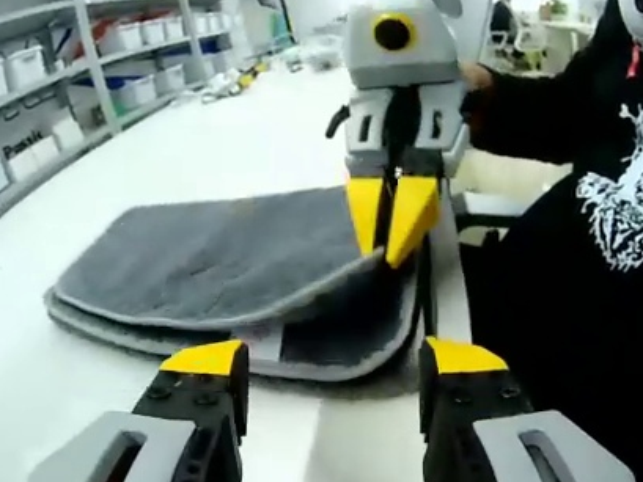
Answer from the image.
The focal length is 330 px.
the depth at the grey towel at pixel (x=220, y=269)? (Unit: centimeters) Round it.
26 cm.
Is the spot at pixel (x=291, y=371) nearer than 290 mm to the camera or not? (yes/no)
Yes.
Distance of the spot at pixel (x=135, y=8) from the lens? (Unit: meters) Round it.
2.42 m.
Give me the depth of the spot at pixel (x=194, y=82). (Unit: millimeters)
3457 mm.
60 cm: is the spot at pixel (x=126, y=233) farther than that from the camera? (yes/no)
No.
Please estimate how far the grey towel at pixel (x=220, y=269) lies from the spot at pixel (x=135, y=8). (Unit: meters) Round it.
3.71 m.
